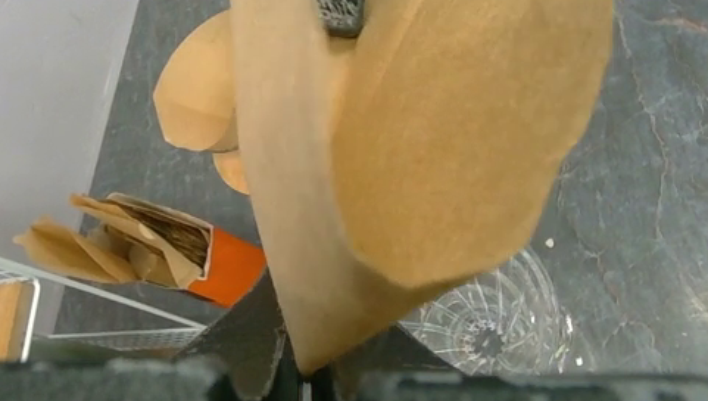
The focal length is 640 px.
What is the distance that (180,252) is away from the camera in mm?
452

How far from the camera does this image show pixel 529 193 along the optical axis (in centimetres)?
8.0

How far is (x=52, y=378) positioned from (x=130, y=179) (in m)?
0.766

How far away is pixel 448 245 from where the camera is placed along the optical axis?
0.080 metres

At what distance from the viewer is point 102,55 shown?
2.698 ft

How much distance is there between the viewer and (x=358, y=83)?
0.084 metres

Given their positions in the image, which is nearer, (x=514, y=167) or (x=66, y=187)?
(x=514, y=167)

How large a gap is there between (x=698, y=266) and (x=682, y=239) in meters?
0.021

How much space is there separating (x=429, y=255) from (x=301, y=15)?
0.110ft

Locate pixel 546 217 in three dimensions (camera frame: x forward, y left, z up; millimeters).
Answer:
(519, -153, -13)

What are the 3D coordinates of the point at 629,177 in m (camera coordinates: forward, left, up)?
(0.500, -0.211, 0.018)

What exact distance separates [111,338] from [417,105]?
56.6cm

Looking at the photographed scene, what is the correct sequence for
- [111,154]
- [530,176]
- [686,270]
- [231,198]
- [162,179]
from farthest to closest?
[111,154] → [162,179] → [231,198] → [686,270] → [530,176]

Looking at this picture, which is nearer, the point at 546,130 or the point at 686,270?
the point at 546,130

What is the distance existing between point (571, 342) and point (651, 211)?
0.114 m

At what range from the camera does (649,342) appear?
45.7 cm

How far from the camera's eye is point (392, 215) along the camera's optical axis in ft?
0.264

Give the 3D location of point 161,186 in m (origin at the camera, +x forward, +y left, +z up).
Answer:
(0.725, 0.224, 0.016)

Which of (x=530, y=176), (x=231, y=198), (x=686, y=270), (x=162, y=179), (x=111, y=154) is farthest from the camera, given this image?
(x=111, y=154)

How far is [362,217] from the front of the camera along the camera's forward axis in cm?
8.0

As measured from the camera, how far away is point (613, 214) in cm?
49.6

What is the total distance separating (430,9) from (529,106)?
0.018 meters

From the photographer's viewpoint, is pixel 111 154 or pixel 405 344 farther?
pixel 111 154
